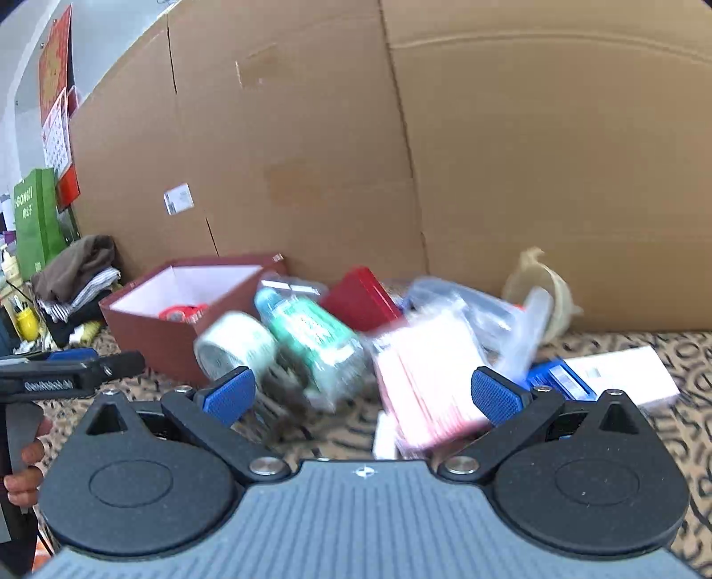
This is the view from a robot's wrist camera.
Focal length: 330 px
Query: Please determine how far apart pixel <123, 184> and pixel <485, 329> are.
A. 714 millimetres
B. 349 millimetres
C. 1461 millimetres
Result: A.
Query: Please determine how far apart pixel <378, 517> and pixel <227, 243> are.
A. 844 millimetres
B. 519 millimetres
Result: B.
Query: Please determine how far apart pixel <436, 532> and pixel <606, 405> are.
A. 62 millimetres
B. 34 millimetres
C. 11 millimetres
D. 19 millimetres
Result: A.
Query: Which one is closer to the lens, pixel <485, 329> or pixel <123, 184>, in this image?
A. pixel <485, 329>
B. pixel <123, 184>
Result: A.
Query: camera to pixel <227, 243> distance pls
A. 317 millimetres
B. 202 millimetres
C. 498 millimetres
D. 782 millimetres
Result: C.
